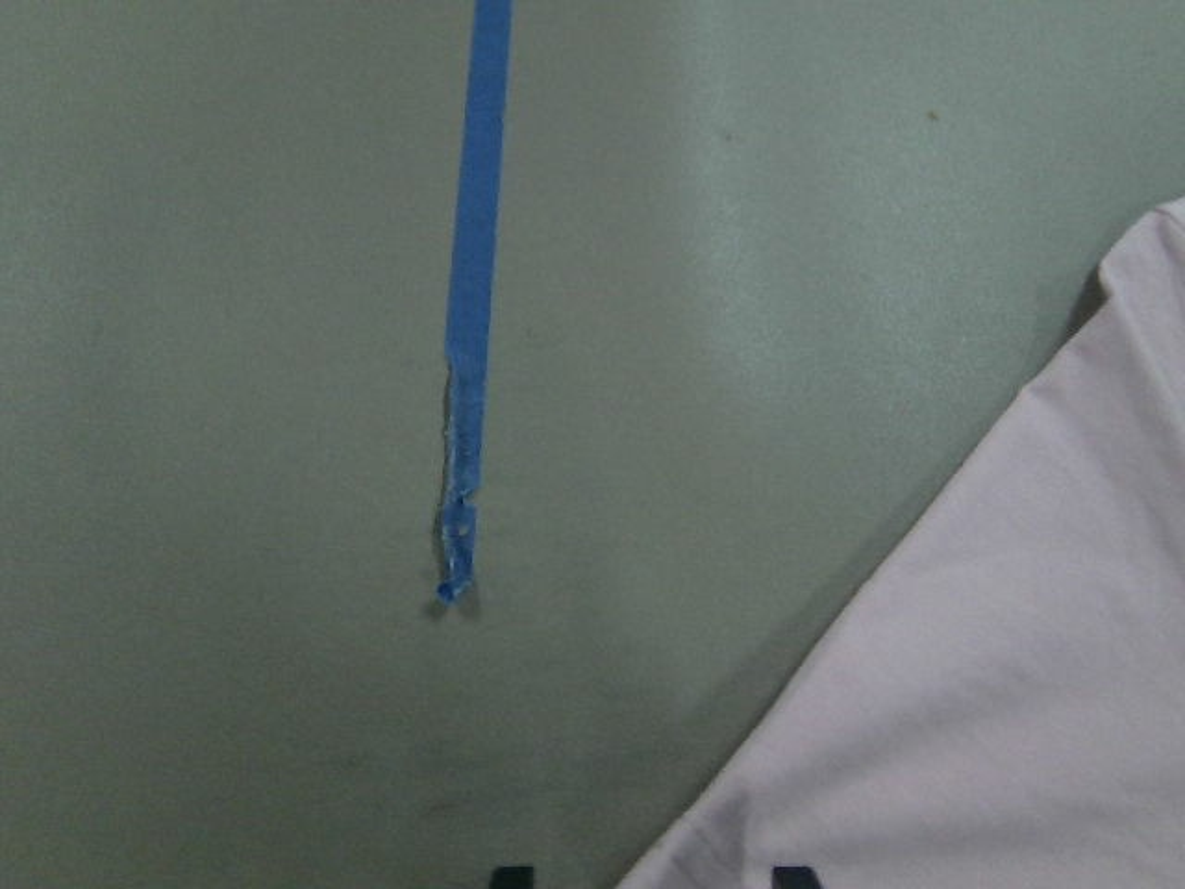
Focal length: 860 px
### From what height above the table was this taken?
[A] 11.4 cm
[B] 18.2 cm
[B] 18.2 cm

